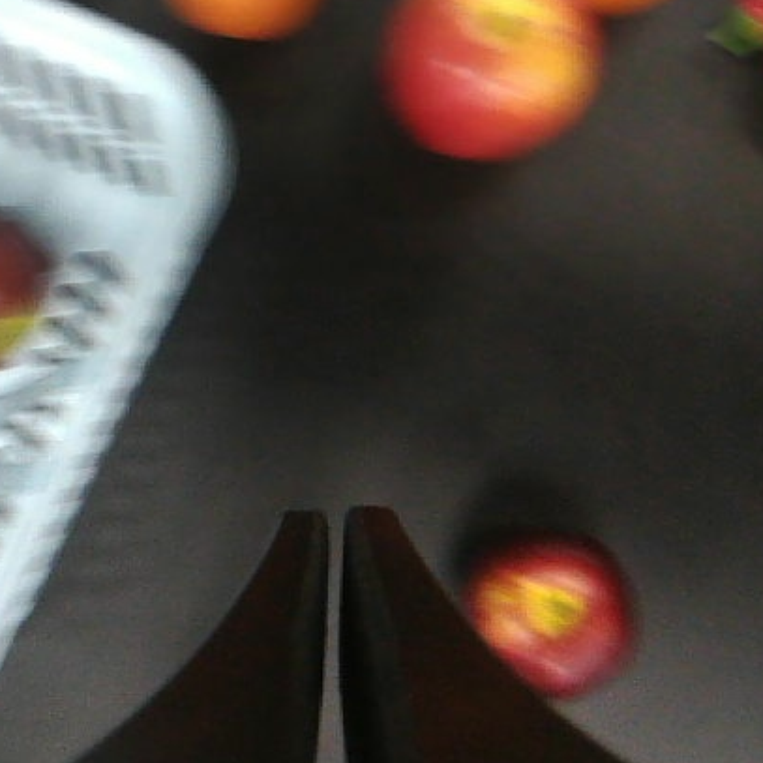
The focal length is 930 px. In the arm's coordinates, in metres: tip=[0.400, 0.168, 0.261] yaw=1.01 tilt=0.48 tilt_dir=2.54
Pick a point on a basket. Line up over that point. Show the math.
Basket: at (137, 135)
Spot straight below the gripper: (306, 484)
Offset right in the picture ~ -0.070 m
Offset up in the picture ~ 0.137 m
Picture right, in the arm's axes = (cos(yaw), sin(yaw)) = (cos(1.01), sin(1.01)) = (0.532, 0.847)
Picture up, in the arm's axes = (-sin(yaw), cos(yaw)) = (-0.847, 0.532)
Move = offset right * picture right + offset up * picture up = -0.070 * (0.532, 0.847) + 0.137 * (-0.847, 0.532) = (-0.153, 0.014) m
Goal = tip + move = (0.400, 0.168) + (-0.153, 0.014) = (0.247, 0.182) m
Distance to move = sqrt((-0.153)**2 + 0.014**2) = 0.154 m
Already lined up (within 0.02 m)? 0.154 >= 0.02, so no
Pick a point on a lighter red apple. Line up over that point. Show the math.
Lighter red apple: at (488, 49)
Spot straight below the gripper: (306, 484)
Offset right in the picture ~ 0.068 m
Offset up in the picture ~ 0.177 m
Picture right, in the arm's axes = (cos(yaw), sin(yaw)) = (cos(1.01), sin(1.01)) = (0.532, 0.847)
Picture up, in the arm's axes = (-sin(yaw), cos(yaw)) = (-0.847, 0.532)
Move = offset right * picture right + offset up * picture up = 0.068 * (0.532, 0.847) + 0.177 * (-0.847, 0.532) = (-0.114, 0.152) m
Goal = tip + move = (0.400, 0.168) + (-0.114, 0.152) = (0.286, 0.320) m
Distance to move = sqrt((-0.114)**2 + 0.152**2) = 0.190 m
Already lined up (within 0.02 m)? 0.190 >= 0.02, so no
